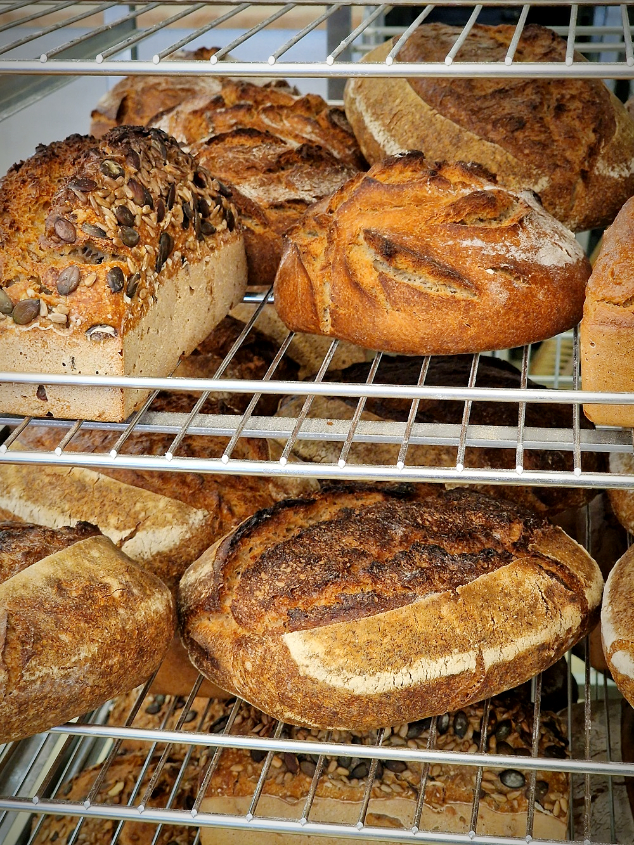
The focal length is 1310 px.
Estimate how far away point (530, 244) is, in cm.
83.8
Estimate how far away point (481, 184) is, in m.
0.863
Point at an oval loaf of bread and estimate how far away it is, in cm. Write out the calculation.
Location: (385, 605)
Endpoints: (182, 622), (601, 585)
Size in pixels = √((601 − 182)² + (622 − 585)²) = 421 px
Physical size ≈ 26.0 cm
Depth = focal length × physical size ÷ size in pixels = 1310 × 26.0 ÷ 421 = 80.9 cm
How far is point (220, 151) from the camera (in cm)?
100.9
